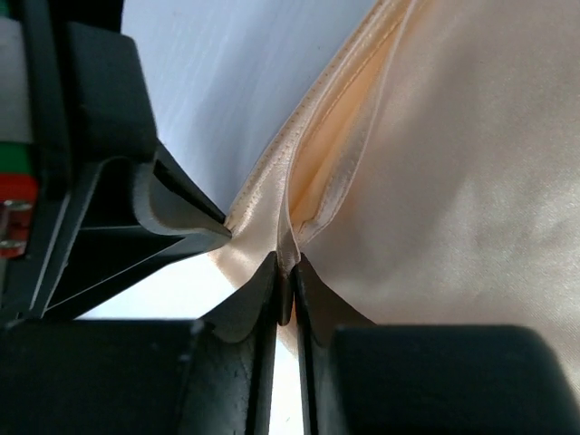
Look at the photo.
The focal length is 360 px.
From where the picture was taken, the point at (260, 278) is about 4.3 inches away.
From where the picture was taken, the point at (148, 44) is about 6.2 inches away.
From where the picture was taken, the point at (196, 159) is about 6.4 inches away.
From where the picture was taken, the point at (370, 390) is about 1.2 inches away.
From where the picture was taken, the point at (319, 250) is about 5.6 inches away.
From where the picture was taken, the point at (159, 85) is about 6.3 inches away.
